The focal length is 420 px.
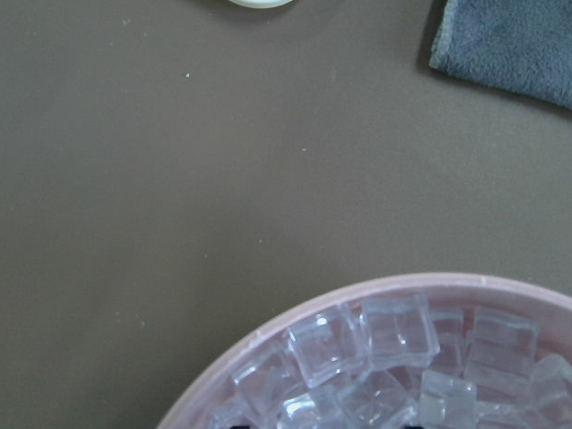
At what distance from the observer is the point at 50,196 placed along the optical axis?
226 millimetres

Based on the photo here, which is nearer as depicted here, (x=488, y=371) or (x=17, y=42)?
(x=488, y=371)

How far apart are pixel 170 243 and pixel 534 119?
0.206 metres

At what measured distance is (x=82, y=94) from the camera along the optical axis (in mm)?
230

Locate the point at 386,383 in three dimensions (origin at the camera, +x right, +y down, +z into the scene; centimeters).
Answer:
(3.9, 6.6, 16.5)

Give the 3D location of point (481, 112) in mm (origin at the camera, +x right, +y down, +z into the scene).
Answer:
(105, -55, 228)

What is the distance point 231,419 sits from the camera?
0.156 m

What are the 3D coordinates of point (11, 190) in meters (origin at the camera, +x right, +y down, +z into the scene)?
(-0.146, -0.013, 0.226)

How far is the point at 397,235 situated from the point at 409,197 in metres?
0.021

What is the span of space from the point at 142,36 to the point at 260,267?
142 millimetres

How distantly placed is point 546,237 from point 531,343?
0.082 m

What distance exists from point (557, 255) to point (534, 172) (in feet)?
0.149

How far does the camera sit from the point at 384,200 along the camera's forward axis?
224 millimetres

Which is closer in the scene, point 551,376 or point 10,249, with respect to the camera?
point 551,376

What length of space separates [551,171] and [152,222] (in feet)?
0.700

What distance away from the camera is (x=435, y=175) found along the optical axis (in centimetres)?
22.5

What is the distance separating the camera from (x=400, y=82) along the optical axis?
0.230m

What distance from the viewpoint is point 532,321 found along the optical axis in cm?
16.5

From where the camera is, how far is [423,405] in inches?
6.44

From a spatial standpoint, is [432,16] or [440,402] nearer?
[440,402]

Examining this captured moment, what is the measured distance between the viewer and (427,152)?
22.6cm
